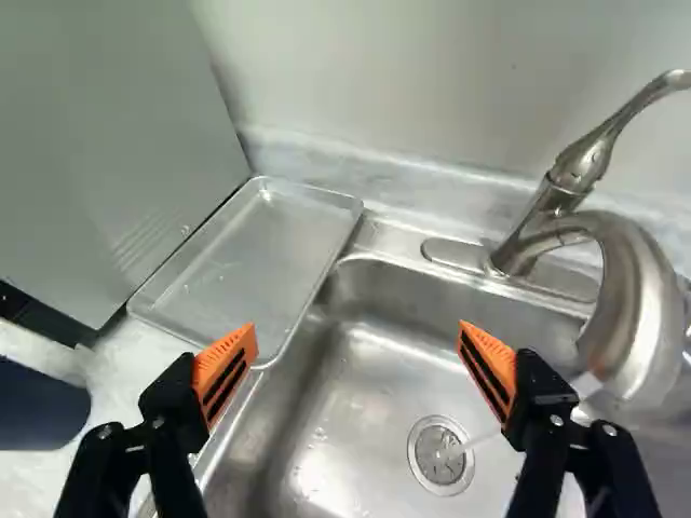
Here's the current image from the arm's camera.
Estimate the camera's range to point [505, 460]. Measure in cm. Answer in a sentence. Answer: Measured from the camera, point [505, 460] is 43 centimetres away.
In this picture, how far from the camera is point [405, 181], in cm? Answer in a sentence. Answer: Measured from the camera, point [405, 181] is 44 centimetres away.
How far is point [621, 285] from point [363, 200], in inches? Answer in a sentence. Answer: The actual distance between point [621, 285] and point [363, 200] is close to 15 inches.
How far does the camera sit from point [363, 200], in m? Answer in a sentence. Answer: The estimated depth of point [363, 200] from the camera is 0.49 metres.
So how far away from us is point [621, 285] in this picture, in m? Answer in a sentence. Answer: In this image, the depth of point [621, 285] is roughly 0.15 metres.
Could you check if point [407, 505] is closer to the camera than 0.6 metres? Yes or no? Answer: yes
